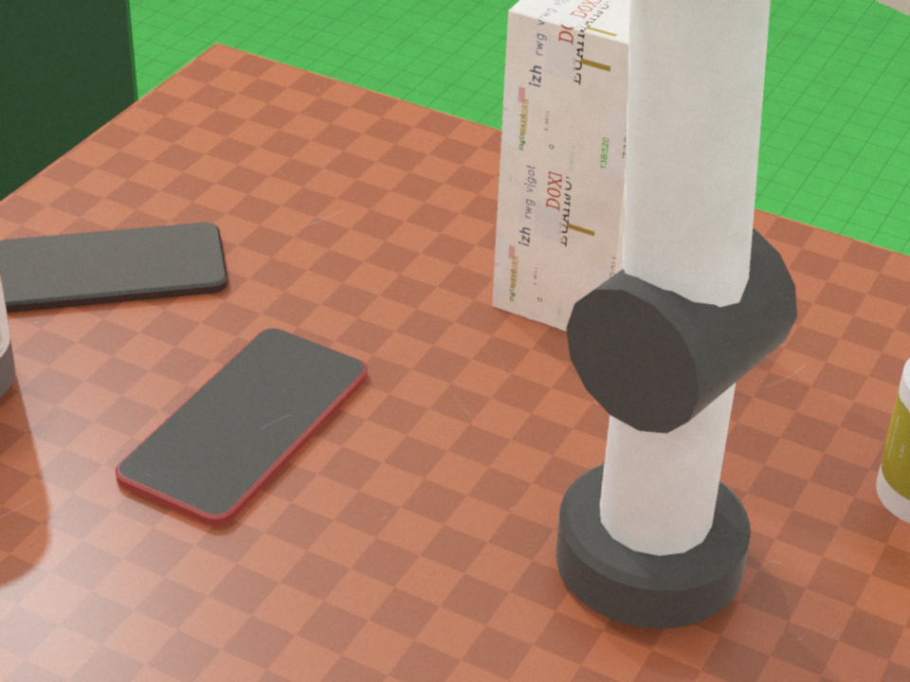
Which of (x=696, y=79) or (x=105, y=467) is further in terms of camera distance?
(x=105, y=467)

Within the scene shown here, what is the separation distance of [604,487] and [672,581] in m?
0.058

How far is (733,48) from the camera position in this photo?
28.32 inches

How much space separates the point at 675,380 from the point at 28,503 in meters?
0.367

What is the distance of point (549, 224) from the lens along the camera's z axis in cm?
103.9

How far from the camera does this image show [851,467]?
99.1cm

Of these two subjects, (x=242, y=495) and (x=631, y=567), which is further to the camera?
(x=242, y=495)

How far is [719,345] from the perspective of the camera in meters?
0.789

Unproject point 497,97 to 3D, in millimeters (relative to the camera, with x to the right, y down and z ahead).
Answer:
(74, -425, 3111)

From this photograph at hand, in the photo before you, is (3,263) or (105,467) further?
(3,263)

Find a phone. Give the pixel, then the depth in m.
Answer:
[242, 426], 0.989 m

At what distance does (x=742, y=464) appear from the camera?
99.0 cm

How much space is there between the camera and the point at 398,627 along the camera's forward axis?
88.7 cm

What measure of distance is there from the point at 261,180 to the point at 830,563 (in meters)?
0.477

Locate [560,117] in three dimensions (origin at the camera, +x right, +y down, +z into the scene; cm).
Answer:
(5.9, -12.4, 99.3)

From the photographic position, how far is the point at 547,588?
911 millimetres

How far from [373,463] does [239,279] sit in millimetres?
189

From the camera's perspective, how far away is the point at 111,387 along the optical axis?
1.025 m
